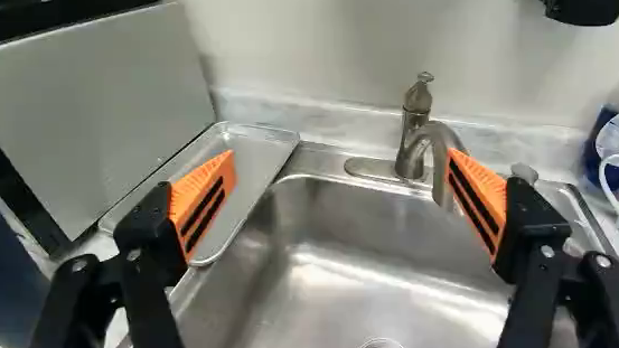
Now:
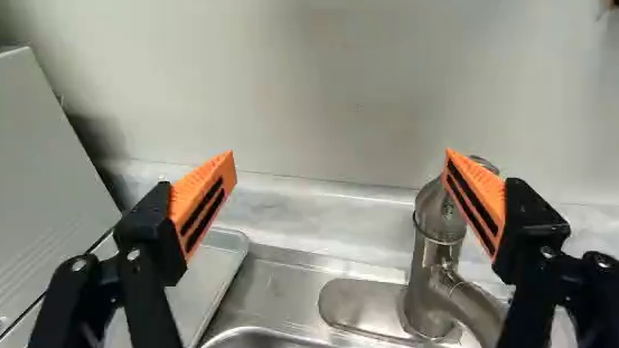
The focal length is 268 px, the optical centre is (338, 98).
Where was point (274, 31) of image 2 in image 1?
[331, 2]
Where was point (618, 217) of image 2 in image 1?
[532, 127]
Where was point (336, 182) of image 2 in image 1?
[358, 102]
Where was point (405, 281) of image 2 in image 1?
[397, 160]
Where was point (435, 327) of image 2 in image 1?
[413, 169]
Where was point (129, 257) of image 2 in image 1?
on the gripper
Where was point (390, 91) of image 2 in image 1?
[396, 41]
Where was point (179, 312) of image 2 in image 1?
[262, 165]
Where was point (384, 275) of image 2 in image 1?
[384, 156]
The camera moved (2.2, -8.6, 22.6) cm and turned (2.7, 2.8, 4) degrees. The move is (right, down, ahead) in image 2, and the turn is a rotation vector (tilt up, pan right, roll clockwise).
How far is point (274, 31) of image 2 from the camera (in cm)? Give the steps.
Match in image 1: (331, 2)
Lens distortion: small
Without the rotation = (331, 2) rotated by (-2.7, -2.8, -4) degrees = (312, 17)
Disparity in x = 312 − 274 = 38 px
Pixels from centre = 312 − 338 = -26 px
Depth = (focal length × move right − pixels from centre × move ahead) / disparity = (268 × 2.2 − (-26) × 22.6) / 38 = (589.6 − (-587.6)) / 38 = 1177.2 / 38 = 31.0 cm
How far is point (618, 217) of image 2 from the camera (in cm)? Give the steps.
Match in image 1: (532, 127)
Lens distortion: too large to triangulate
Depth ≈ 31.0 cm
